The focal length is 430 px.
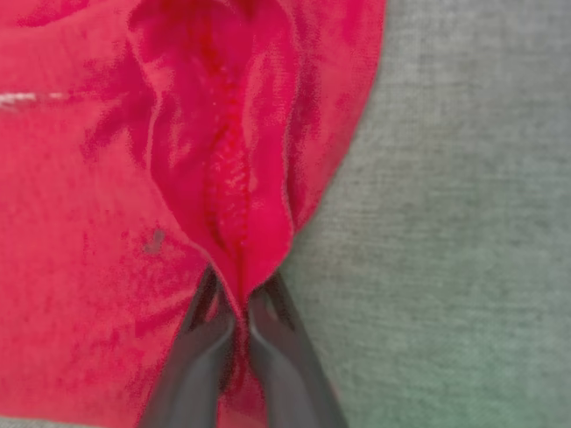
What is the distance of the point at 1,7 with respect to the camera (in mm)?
96

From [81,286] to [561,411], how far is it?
4.17 inches

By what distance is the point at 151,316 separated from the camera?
9.3cm

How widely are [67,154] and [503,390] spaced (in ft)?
0.349

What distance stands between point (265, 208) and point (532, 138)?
0.053 m

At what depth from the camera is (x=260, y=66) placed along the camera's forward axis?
0.088 m

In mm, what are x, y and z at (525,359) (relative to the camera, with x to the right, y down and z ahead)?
(48, 29, 89)

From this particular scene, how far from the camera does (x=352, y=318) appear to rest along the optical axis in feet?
0.300

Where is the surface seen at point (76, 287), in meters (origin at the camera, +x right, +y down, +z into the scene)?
(-0.049, 0.017, 0.094)

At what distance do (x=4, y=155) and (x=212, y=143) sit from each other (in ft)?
0.168

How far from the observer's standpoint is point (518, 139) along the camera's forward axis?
8.9 centimetres

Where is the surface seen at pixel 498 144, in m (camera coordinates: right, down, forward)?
(0.041, -0.013, 0.089)

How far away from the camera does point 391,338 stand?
0.298 ft

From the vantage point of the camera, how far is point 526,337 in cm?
8.9

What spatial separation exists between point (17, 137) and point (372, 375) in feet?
0.319

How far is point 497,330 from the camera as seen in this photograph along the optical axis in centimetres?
8.9

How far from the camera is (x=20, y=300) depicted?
0.095 meters

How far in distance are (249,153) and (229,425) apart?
0.195ft
